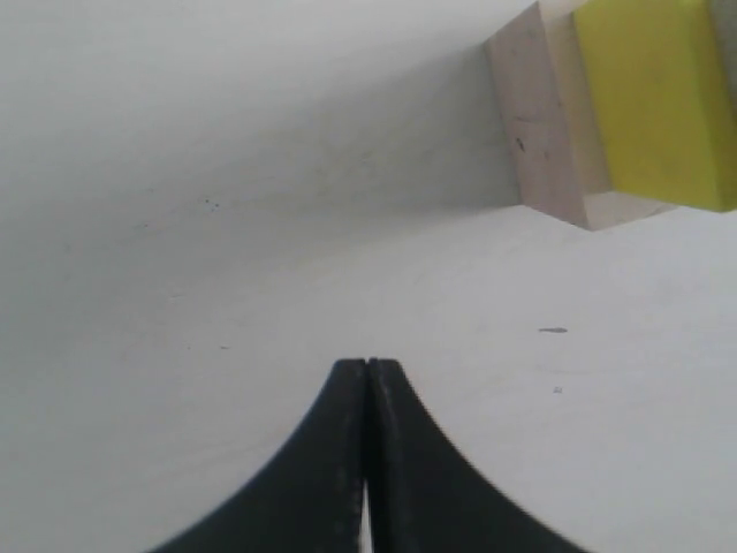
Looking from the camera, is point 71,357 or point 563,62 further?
point 71,357

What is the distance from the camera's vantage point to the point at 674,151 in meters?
0.147

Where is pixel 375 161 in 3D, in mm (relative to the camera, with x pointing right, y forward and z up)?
(5, 266, 42)

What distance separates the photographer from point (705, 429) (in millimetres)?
296

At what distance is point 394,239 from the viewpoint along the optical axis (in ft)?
0.898

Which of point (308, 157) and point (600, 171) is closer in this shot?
point (600, 171)

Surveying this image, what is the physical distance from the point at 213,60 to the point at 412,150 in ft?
0.324

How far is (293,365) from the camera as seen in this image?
0.285 m

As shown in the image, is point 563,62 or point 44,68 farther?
point 44,68

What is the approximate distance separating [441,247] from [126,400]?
0.175 meters

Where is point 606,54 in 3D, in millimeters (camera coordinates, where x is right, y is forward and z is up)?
(70, 166, 57)

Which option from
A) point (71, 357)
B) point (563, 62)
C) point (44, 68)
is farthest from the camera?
point (71, 357)

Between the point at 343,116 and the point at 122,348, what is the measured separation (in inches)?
6.16

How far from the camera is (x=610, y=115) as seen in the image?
17.5 centimetres

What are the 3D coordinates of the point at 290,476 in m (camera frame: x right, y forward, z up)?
(-0.010, 0.074, -0.029)

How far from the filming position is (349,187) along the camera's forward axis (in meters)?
0.268

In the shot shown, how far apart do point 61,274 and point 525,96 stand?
0.741ft

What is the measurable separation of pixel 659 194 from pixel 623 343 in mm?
147

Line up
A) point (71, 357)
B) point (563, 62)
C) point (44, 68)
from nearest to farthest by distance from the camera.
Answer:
point (563, 62)
point (44, 68)
point (71, 357)

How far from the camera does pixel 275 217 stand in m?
0.271

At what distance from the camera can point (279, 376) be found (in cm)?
28.6

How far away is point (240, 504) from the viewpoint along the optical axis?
67 millimetres

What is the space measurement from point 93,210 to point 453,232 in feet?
0.558
